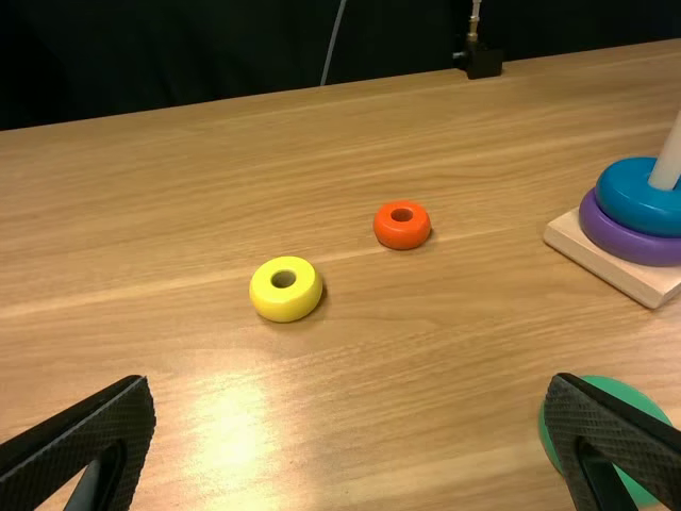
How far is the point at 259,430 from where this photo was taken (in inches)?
8.68

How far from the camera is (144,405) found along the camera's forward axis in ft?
0.257

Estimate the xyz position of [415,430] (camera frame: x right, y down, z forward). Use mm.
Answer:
(37, 92, 214)

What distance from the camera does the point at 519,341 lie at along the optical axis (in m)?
0.249

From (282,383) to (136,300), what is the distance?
0.442 feet

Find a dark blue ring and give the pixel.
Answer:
(638, 196)

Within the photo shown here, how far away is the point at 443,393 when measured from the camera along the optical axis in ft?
0.748

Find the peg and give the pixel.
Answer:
[669,159]

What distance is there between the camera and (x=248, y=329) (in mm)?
272

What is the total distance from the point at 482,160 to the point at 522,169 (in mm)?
39

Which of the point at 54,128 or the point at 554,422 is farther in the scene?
the point at 54,128

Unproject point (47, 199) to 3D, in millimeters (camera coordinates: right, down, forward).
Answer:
(-297, -54, 412)

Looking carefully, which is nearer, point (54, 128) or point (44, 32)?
point (54, 128)

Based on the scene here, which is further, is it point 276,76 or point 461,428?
point 276,76

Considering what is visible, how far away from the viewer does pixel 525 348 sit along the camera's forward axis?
24.5 centimetres

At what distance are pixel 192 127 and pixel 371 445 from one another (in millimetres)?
444

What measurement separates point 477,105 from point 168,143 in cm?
36.8

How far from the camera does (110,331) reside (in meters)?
0.279

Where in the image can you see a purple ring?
(630, 241)

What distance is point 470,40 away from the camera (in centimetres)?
56.8
